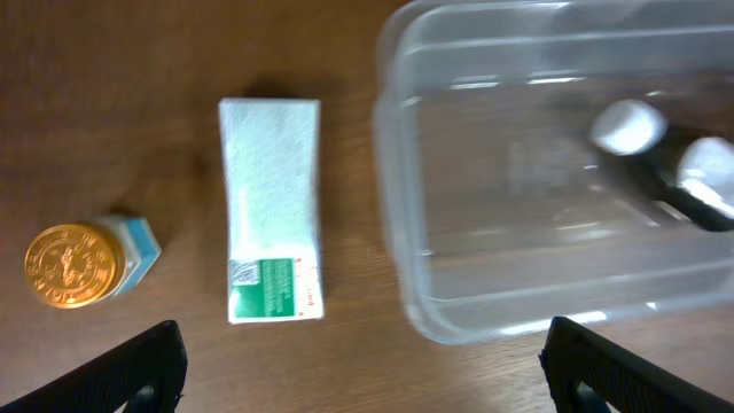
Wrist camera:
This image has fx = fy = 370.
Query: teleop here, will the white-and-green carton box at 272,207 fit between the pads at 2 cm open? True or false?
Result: false
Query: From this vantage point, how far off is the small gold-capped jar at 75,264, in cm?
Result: It's roughly 16.6 cm from the lens.
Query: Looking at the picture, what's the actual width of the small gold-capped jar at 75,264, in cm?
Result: I'd estimate 3.7 cm.
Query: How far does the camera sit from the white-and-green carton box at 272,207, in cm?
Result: About 19.8 cm.
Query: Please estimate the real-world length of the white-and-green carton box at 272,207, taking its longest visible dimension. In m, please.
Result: 0.120 m.
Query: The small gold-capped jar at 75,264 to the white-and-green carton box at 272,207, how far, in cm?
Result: Somewhere around 9.1 cm.
